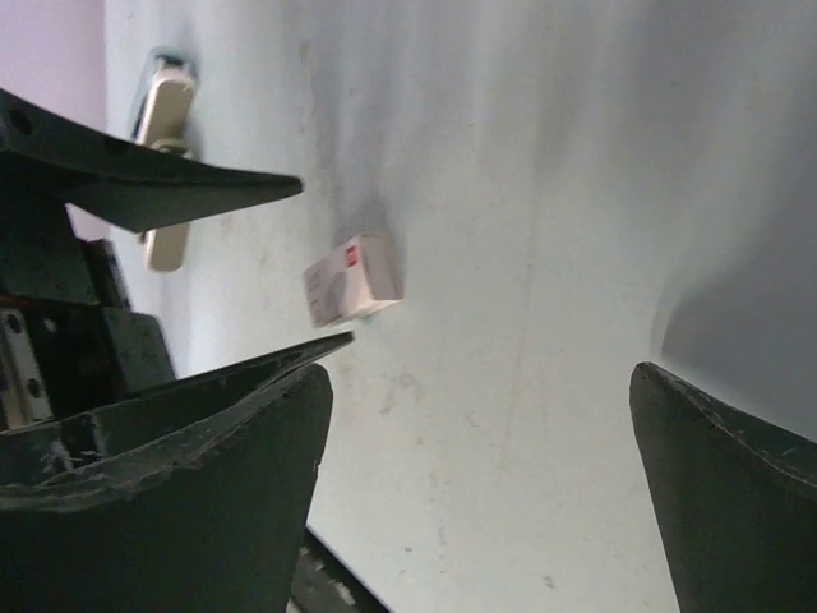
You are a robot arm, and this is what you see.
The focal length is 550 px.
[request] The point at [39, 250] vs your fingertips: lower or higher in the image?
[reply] higher
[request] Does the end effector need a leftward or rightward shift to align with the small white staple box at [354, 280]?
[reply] left
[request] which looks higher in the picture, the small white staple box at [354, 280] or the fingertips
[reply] the small white staple box at [354, 280]
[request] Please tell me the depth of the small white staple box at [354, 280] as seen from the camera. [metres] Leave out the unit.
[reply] 0.237
